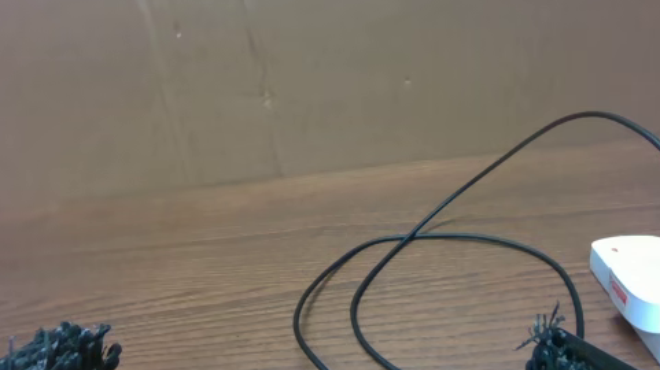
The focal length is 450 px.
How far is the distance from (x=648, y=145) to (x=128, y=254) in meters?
0.648

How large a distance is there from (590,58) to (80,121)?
0.711m

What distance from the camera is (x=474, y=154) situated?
0.612 m

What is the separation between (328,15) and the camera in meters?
0.560

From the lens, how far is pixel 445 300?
0.371m

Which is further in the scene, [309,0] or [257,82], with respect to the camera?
[257,82]

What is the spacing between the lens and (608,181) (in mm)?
491

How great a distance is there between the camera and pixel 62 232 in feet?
2.065

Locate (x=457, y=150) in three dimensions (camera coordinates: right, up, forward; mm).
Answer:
(174, 48, 614)

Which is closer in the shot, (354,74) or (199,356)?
(199,356)

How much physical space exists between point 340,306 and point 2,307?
0.385 metres

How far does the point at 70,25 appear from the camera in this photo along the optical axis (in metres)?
0.607

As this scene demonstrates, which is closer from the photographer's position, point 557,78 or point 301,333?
point 301,333

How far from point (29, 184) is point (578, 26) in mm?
845

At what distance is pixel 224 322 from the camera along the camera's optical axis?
394mm

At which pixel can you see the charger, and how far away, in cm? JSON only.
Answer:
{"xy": [434, 296], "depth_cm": 37.8}

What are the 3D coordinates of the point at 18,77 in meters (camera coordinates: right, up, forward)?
(-0.467, 0.161, 0.651)

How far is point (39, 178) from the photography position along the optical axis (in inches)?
28.52
